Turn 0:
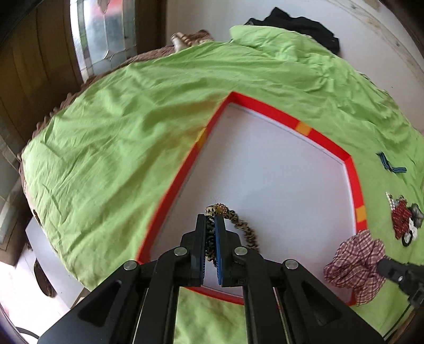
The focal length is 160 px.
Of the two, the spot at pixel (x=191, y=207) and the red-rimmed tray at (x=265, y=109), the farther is the red-rimmed tray at (x=265, y=109).
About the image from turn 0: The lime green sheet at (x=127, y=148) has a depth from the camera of 7.0 in.
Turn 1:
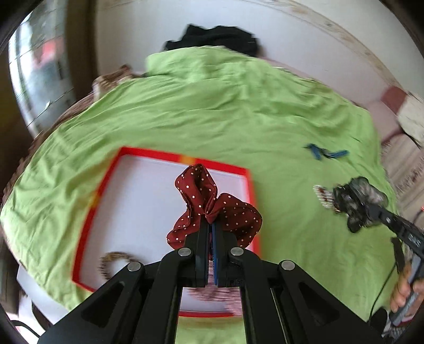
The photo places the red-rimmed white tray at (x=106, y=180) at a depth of 9.7 in.
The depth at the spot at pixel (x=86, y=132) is 12.7 in.
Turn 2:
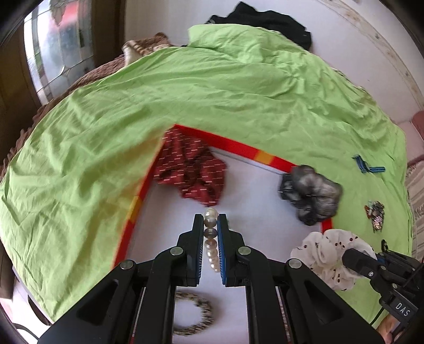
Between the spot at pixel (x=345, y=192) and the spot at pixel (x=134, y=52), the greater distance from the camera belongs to the spot at pixel (x=134, y=52).
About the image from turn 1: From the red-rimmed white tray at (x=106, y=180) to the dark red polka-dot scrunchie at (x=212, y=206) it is 9.0 in.
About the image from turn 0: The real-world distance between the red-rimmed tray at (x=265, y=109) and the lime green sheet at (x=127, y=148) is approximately 8.5 in.
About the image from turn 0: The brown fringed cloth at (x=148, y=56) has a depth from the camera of 15.6 in.
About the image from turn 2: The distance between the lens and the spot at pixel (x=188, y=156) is 7.2 in.
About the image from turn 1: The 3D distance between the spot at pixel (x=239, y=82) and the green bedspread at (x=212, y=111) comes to 6.4 in.
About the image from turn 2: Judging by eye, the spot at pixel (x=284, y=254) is 7.0 in from the camera.
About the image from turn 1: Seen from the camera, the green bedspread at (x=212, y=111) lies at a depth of 18.8 in.
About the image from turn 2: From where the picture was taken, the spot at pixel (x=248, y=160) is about 9.5 in away.
